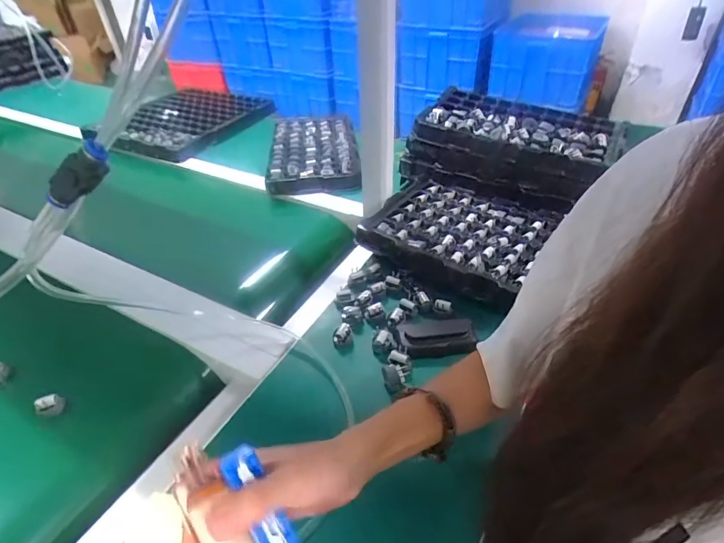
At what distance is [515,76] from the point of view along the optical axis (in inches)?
92.41

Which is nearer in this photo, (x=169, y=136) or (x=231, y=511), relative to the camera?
(x=231, y=511)

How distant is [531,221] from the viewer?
716 mm

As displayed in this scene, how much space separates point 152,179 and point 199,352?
0.647 m

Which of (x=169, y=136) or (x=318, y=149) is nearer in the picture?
(x=318, y=149)

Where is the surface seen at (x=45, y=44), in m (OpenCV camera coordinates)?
(-1.149, -0.825, 1.576)

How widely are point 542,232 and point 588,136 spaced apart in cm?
24.1

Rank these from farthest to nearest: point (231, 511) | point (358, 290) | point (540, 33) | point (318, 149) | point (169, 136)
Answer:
point (540, 33) → point (169, 136) → point (318, 149) → point (358, 290) → point (231, 511)

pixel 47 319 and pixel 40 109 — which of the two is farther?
pixel 40 109

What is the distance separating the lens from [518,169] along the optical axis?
763 mm

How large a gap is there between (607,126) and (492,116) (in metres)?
0.211

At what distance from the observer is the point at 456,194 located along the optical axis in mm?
792

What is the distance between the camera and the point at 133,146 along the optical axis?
1.099 metres

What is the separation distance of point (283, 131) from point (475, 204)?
60.2cm

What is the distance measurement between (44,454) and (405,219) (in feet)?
2.097

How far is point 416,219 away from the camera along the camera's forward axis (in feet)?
2.390

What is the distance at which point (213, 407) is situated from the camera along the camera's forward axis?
1.840 ft

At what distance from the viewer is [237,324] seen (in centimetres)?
60.8

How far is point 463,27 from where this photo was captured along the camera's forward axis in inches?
94.32

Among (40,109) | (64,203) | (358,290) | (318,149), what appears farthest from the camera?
(40,109)

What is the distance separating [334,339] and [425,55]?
2.385 meters

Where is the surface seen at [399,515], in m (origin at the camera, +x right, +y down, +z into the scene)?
(0.035, 0.226, 0.402)

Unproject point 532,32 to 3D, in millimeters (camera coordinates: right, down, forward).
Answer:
(931, -1306, 2374)
